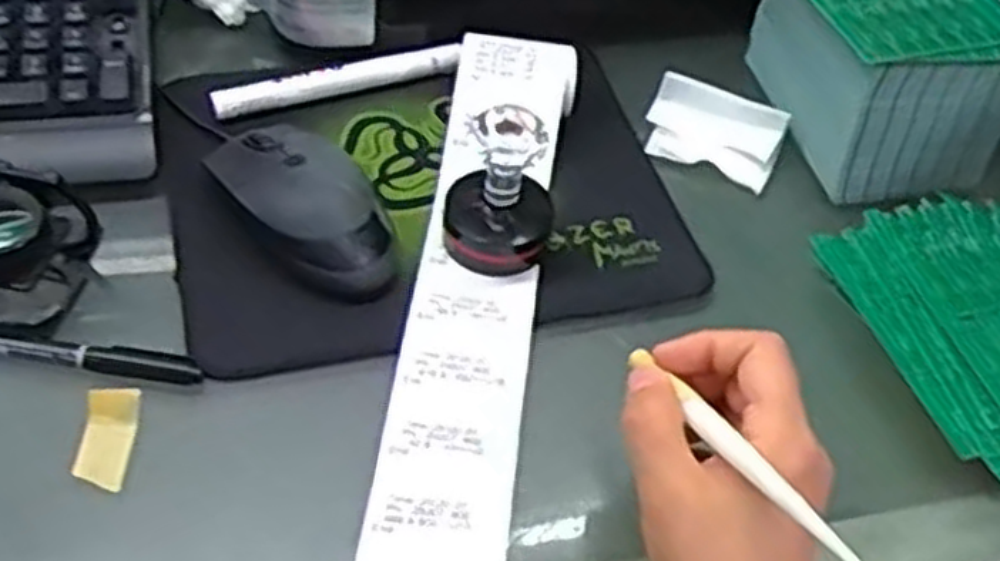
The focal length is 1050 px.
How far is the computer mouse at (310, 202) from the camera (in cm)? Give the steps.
Endpoints: (251, 129), (378, 296)
Physical size ~ 10.1 cm
Size in pixels = sqrt((378 - 251)**2 + (296 - 129)**2) = 210 px
Distance from the camera = focal length * physical size / size in pixels = 1050 * 10.1 / 210 = 50.5 cm
